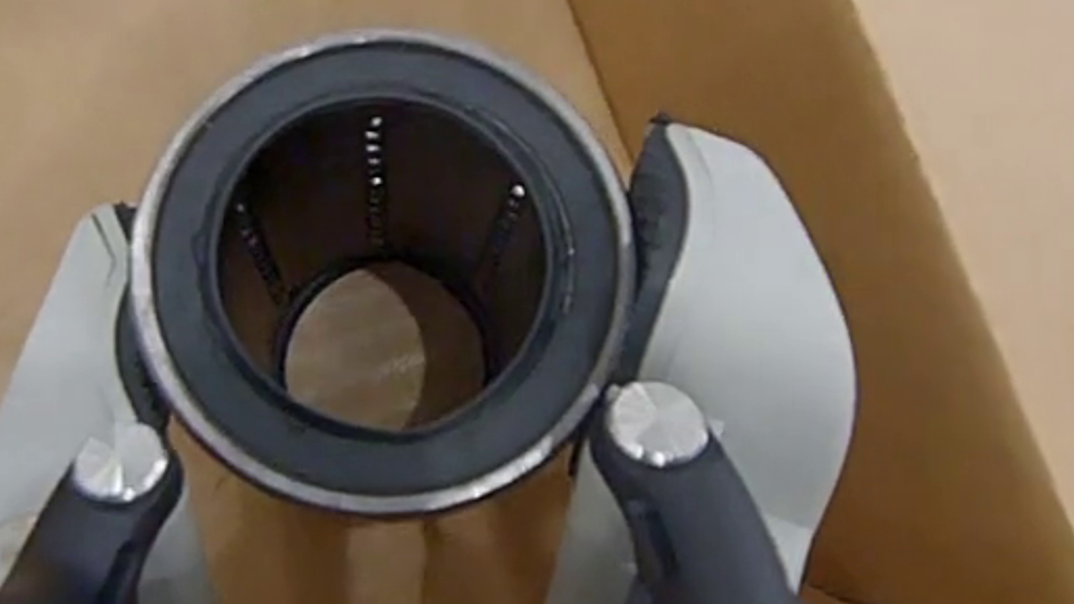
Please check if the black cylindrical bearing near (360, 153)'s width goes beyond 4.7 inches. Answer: no
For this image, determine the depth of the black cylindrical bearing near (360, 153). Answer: 12.2 centimeters
